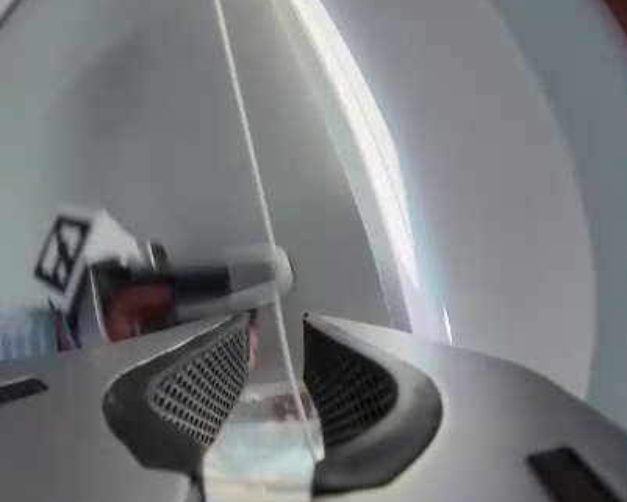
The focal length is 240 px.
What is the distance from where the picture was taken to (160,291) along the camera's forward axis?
0.130m

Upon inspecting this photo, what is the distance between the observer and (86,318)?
0.348ft

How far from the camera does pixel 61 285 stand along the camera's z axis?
108 mm

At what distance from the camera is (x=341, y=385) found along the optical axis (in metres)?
0.091

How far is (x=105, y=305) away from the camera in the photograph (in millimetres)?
118

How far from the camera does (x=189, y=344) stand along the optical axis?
3.08 inches

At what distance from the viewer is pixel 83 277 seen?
0.111 meters

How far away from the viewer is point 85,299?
0.109 m
